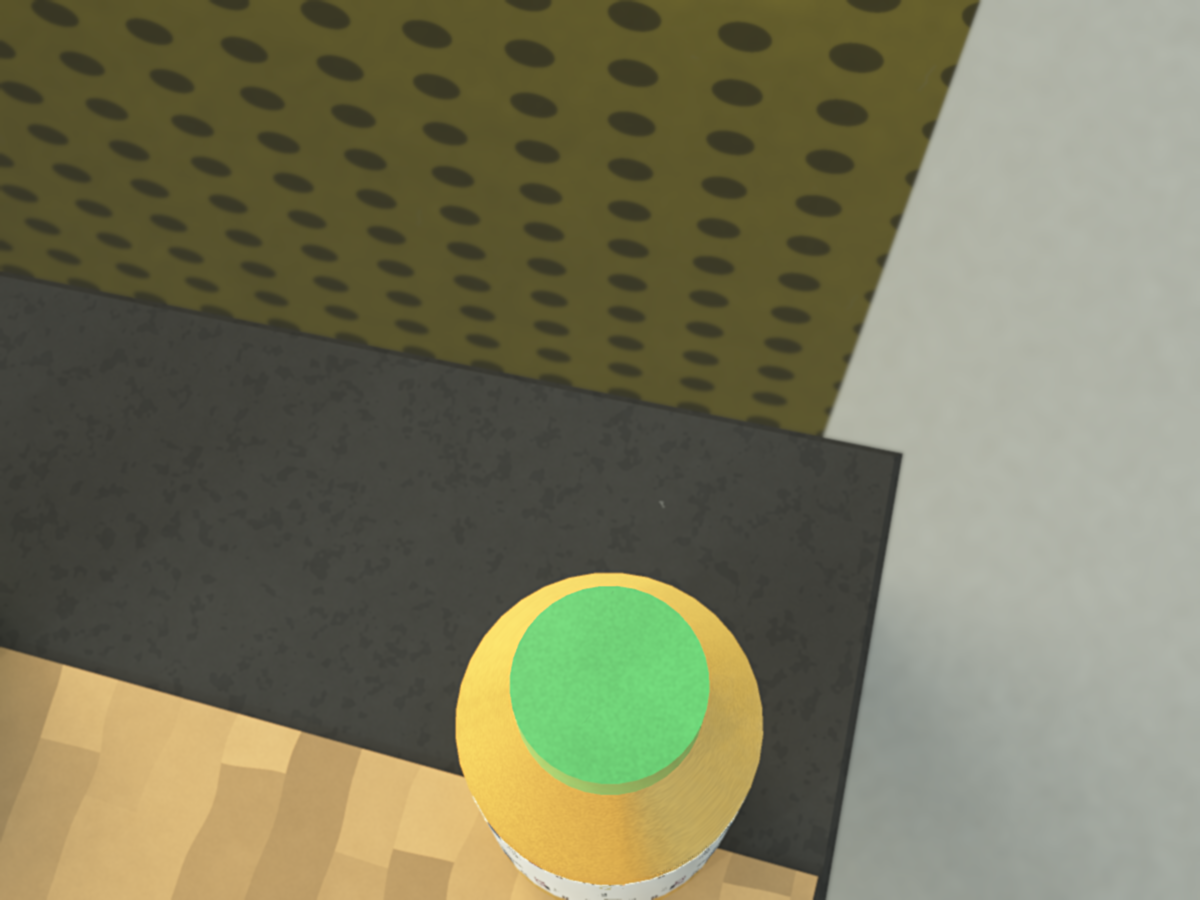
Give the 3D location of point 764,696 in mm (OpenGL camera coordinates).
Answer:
(35, -53, -390)

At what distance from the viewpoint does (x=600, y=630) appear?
0.895ft

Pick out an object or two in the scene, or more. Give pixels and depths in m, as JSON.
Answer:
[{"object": "bottle", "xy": [609, 736], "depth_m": 0.268}]

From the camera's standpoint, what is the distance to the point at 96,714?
1.270 feet

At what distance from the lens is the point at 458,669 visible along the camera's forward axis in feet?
1.285

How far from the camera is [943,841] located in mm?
1185

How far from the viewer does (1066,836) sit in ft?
3.891

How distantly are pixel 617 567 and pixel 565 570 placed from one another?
0.011 meters

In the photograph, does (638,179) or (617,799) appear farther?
(638,179)

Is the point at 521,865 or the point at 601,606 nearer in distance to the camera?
the point at 601,606

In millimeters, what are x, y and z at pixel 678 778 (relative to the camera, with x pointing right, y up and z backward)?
(12, -52, -284)

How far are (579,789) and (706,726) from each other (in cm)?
2.3

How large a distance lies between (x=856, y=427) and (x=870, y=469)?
877 millimetres

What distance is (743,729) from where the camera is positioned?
0.976 ft

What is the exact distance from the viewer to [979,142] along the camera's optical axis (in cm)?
134.2

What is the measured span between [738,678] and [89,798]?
0.158 m

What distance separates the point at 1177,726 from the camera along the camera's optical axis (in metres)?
1.208
